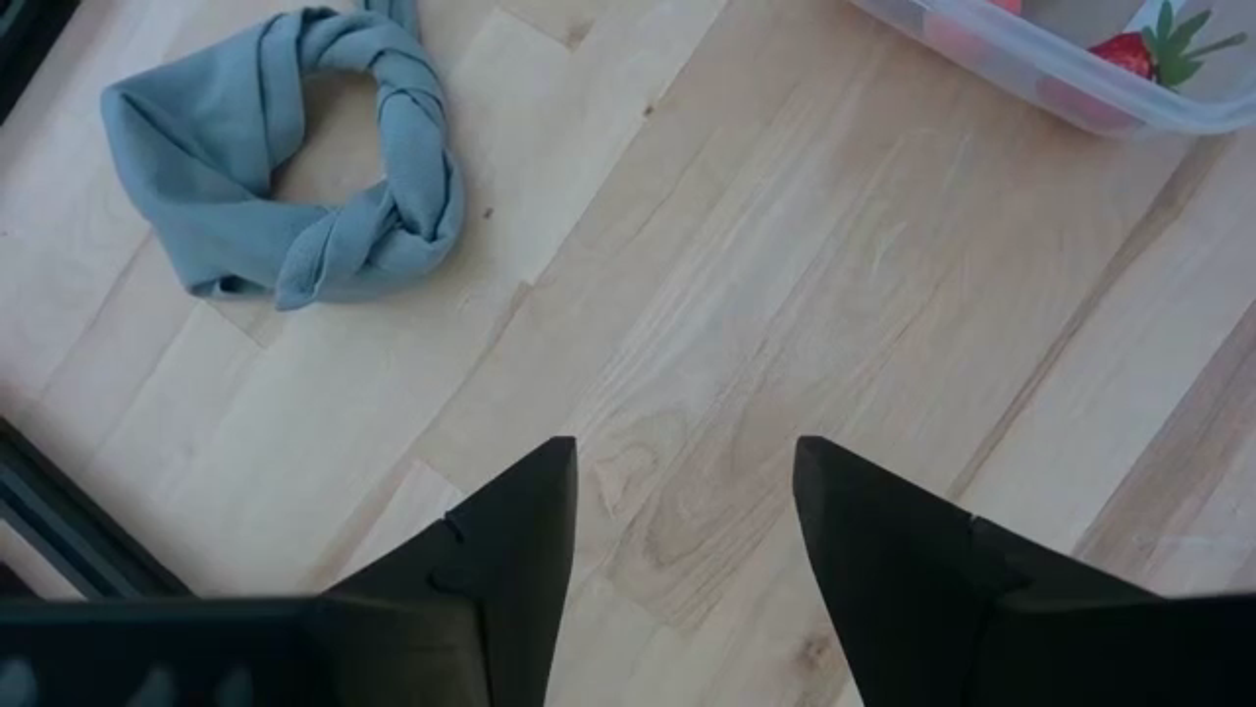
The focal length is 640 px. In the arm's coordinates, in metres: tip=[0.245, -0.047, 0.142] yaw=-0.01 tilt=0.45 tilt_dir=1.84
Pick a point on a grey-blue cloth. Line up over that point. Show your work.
Grey-blue cloth: pixel (203, 116)
Spot straight below the gripper: (709, 437)
Offset right in the picture ~ -0.223 m
Offset up in the picture ~ 0.143 m
Picture right, in the arm's axes = (cos(yaw), sin(yaw)) = (cos(-0.01), sin(-0.01)) = (1.000, -0.010)
Picture up, in the arm's axes = (-sin(yaw), cos(yaw)) = (0.010, 1.000)
Move = offset right * picture right + offset up * picture up = -0.223 * (1.000, -0.010) + 0.143 * (0.010, 1.000) = (-0.222, 0.145) m
New position = tip + move = (0.245, -0.047) + (-0.222, 0.145) = (0.023, 0.098) m
Distance to move = sqrt((-0.222)**2 + 0.145**2) = 0.265 m
Lined up already (within 0.02 m)? 0.265 >= 0.02, so no
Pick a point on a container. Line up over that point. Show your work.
Container: pixel (1017, 46)
Spot straight below the gripper: (709, 437)
Offset right in the picture ~ 0.103 m
Offset up in the picture ~ 0.129 m
Picture right, in the arm's axes = (cos(yaw), sin(yaw)) = (cos(-0.01), sin(-0.01)) = (1.000, -0.010)
Picture up, in the arm's axes = (-sin(yaw), cos(yaw)) = (0.010, 1.000)
Move = offset right * picture right + offset up * picture up = 0.103 * (1.000, -0.010) + 0.129 * (0.010, 1.000) = (0.104, 0.128) m
New position = tip + move = (0.245, -0.047) + (0.104, 0.128) = (0.349, 0.081) m
Distance to move = sqrt(0.104**2 + 0.128**2) = 0.165 m
Lined up already (within 0.02 m)? 0.165 >= 0.02, so no
